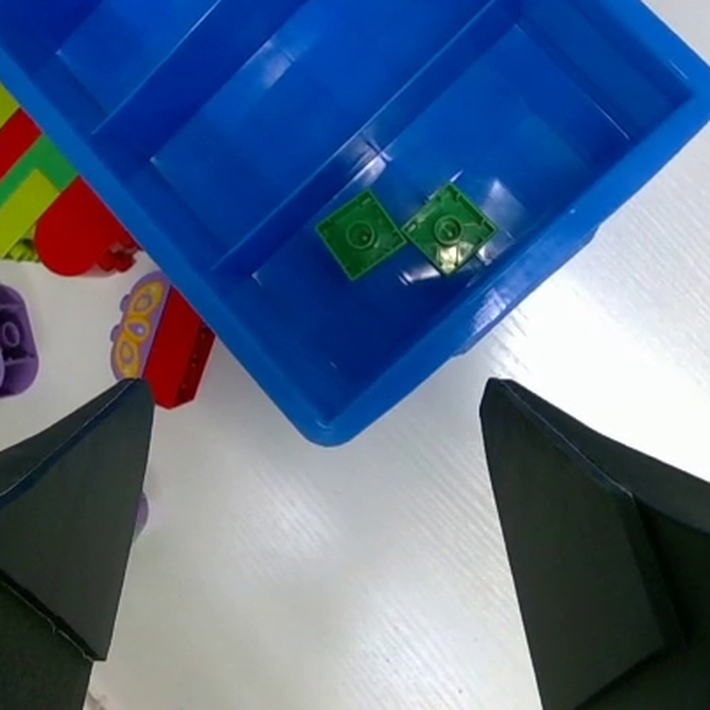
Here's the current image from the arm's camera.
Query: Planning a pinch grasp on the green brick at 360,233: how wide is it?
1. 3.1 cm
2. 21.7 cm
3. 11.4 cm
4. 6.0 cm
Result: 1.
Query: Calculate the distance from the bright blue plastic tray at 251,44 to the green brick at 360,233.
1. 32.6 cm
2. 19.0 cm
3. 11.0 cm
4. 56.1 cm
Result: 3.
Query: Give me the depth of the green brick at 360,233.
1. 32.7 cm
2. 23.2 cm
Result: 1.
